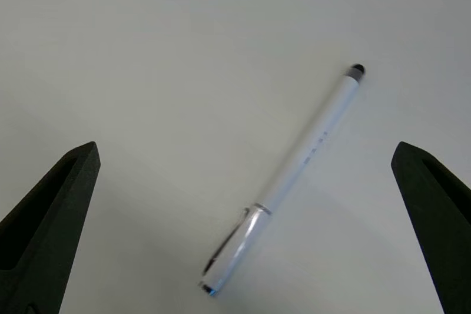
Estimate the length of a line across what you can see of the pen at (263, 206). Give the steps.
Physical span ≈ 15.7 cm
Opposite edges: (204, 290), (363, 67)
Span in pixels = √((363 - 204)² + (290 - 67)²) = 274 px
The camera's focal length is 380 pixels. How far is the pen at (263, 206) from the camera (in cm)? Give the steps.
Distance from the camera = focal length · physical span / span in pixels = 380 · 15.7 / 274 = 21.8 cm
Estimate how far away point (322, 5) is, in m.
0.237
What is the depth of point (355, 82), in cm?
22.3
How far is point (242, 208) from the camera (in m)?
0.202
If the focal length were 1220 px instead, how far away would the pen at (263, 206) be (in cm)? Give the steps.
Distance from the camera = focal length · physical span / span in pixels = 1220 · 15.7 / 274 = 69.9 cm
